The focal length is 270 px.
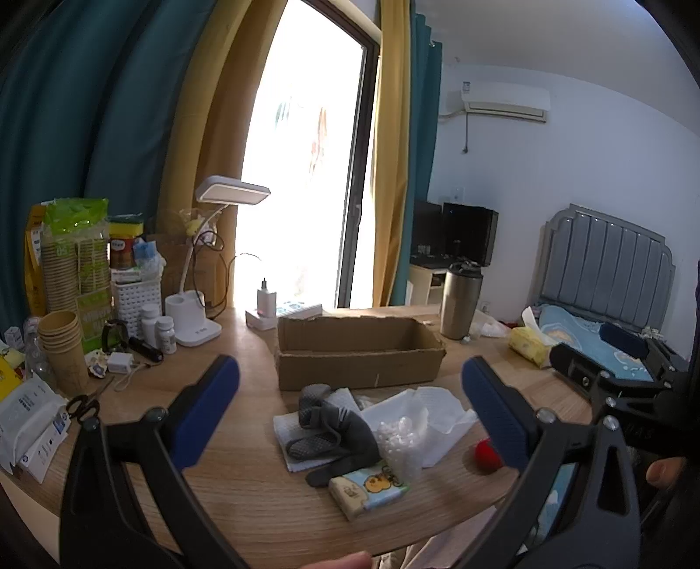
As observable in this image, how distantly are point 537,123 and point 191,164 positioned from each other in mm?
2522

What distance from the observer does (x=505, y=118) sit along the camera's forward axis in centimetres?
173.6

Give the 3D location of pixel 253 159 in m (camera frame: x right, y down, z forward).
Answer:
(-0.481, -0.627, 1.205)

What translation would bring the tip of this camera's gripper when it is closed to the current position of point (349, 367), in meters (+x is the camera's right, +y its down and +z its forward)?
(0.003, 0.081, 0.227)

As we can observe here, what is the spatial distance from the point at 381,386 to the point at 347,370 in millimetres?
74

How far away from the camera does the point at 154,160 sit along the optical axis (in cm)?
51.5

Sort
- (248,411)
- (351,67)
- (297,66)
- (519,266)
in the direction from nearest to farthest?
(248,411) < (297,66) < (351,67) < (519,266)

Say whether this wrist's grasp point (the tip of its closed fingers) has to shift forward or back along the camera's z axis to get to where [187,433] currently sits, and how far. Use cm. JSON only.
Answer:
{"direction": "back", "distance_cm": 6.6}

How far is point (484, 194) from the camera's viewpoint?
197.6cm

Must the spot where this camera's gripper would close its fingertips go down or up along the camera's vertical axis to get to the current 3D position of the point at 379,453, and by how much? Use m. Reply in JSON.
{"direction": "down", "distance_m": 0.133}

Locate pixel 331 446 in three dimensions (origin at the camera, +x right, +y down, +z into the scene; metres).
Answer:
(-0.016, 0.165, 0.234)

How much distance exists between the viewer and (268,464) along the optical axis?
22.9cm

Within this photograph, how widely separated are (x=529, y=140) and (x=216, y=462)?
2.635m

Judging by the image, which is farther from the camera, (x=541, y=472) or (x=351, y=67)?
(x=351, y=67)

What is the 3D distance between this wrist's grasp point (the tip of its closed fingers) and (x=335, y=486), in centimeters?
16.5

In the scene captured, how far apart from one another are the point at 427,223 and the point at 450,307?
146.5 cm

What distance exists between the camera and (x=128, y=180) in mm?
467

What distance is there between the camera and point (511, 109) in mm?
1603

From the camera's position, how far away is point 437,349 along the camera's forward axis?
388 millimetres

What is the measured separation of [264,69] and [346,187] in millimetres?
906

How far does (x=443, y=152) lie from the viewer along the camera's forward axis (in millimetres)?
2118

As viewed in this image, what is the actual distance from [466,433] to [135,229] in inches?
23.80

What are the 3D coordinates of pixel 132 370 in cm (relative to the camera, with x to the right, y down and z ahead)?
(-33.5, 13.7, 30.2)

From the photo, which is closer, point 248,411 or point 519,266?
point 248,411

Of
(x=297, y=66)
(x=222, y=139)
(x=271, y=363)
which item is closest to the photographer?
(x=271, y=363)

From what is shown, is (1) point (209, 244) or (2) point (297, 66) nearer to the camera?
(1) point (209, 244)

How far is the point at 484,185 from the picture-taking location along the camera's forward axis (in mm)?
1967
